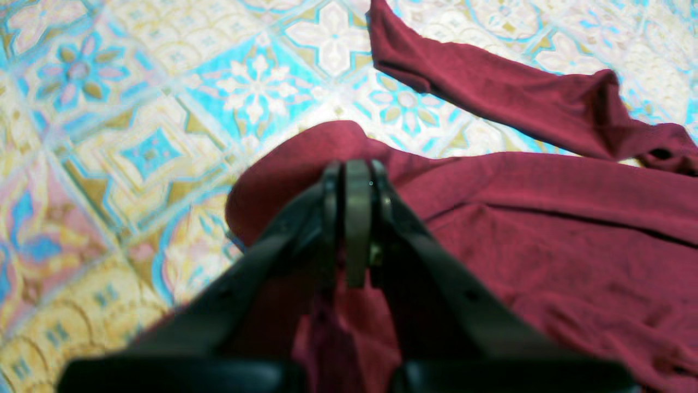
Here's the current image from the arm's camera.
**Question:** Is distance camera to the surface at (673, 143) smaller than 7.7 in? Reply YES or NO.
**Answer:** NO

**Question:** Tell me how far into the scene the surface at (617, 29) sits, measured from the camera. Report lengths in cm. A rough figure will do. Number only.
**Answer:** 34

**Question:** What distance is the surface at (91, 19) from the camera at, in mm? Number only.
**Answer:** 232

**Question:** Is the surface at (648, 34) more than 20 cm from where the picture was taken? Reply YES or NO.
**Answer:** YES

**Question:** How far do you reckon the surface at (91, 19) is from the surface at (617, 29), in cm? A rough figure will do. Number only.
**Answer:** 53

